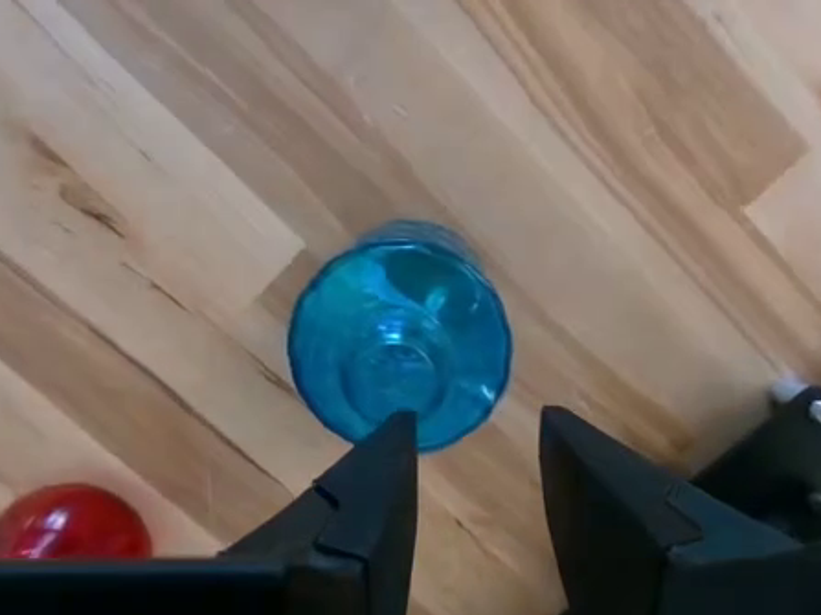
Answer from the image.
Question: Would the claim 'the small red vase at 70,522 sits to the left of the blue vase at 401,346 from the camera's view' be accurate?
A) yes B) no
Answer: A) yes

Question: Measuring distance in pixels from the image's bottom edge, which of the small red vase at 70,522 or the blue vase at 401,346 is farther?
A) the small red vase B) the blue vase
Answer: B) the blue vase

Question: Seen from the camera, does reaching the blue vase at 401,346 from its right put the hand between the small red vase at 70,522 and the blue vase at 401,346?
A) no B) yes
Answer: A) no

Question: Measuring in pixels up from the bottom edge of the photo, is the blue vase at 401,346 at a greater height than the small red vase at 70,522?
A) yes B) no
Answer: A) yes

